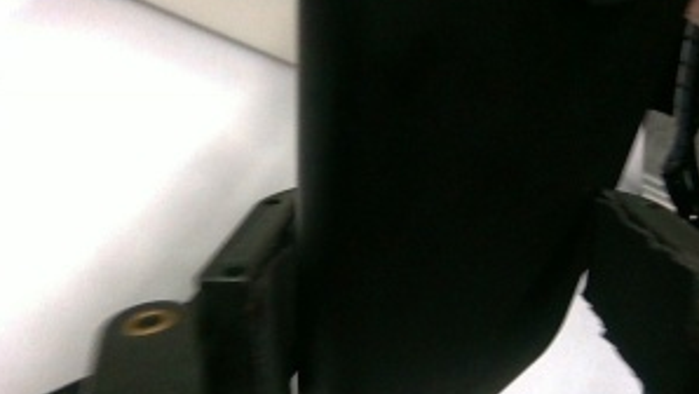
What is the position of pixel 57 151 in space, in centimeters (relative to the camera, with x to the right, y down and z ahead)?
(-13.3, -2.1, 25.1)

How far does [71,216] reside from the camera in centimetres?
23.0

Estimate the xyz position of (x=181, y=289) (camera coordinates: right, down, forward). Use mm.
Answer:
(-67, 38, 216)

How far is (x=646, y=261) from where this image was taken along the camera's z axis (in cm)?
7.7

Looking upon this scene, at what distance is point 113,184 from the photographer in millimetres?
244

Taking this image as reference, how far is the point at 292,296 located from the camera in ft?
0.27

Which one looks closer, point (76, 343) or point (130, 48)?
point (76, 343)

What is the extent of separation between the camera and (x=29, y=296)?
206 mm

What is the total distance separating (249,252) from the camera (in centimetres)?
7.6

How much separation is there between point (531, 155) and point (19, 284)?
0.673 ft

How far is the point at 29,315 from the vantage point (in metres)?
0.20

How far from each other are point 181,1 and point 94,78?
0.224 feet

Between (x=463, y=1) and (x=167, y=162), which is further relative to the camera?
(x=167, y=162)

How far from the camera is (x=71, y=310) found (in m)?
0.20

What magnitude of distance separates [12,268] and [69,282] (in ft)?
0.07

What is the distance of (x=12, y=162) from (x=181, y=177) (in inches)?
2.76

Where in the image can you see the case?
[439, 198]

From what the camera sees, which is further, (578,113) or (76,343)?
(76,343)
